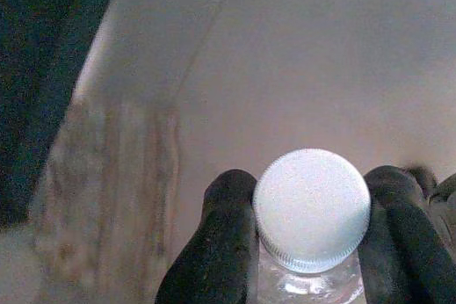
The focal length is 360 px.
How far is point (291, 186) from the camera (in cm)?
8.5
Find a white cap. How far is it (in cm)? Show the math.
Pixel: (312, 196)
Endpoints: (269, 250), (353, 166)
Apparent span = √((353 − 269)² + (250 − 166)²) = 119 px
Actual span ≈ 2.8 cm
Depth = focal length × actual span / apparent span = 360 × 2.8 / 119 = 8.5 cm
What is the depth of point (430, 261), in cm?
6.2
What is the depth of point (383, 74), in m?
0.60
